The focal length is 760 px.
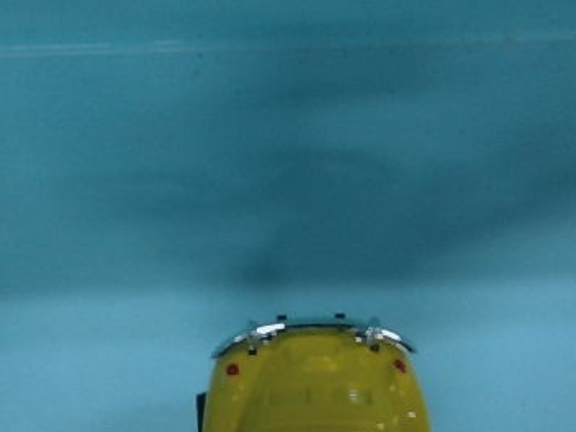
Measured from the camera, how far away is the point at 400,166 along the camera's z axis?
20.5 cm

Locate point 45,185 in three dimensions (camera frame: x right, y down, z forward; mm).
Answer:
(-64, -8, 200)

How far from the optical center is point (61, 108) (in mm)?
199

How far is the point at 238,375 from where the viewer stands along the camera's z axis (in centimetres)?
15.5

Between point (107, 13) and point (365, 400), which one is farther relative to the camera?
point (107, 13)

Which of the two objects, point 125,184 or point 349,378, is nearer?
point 349,378

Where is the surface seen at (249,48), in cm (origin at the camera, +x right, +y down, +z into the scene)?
(-1.0, -4.4, 20.2)

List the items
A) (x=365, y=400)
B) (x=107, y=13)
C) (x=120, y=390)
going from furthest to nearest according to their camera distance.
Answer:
(x=120, y=390) → (x=107, y=13) → (x=365, y=400)

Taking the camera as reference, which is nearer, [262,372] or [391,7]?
[262,372]

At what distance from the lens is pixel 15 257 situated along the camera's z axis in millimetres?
201

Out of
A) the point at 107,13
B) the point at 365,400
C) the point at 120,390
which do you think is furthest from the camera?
the point at 120,390

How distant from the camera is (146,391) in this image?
0.207 m

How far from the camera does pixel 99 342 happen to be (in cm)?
20.4

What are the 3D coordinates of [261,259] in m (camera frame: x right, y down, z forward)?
(-0.007, 0.012, 0.204)

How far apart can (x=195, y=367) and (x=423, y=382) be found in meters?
0.063

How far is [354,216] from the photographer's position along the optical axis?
0.671 feet

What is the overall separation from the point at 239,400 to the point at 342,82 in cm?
9.2

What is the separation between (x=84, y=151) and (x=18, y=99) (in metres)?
0.022

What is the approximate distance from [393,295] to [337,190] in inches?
1.28

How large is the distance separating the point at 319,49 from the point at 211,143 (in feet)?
0.123

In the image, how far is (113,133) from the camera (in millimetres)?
200

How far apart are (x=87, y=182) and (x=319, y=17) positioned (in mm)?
74

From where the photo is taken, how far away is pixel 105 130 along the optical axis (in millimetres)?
200
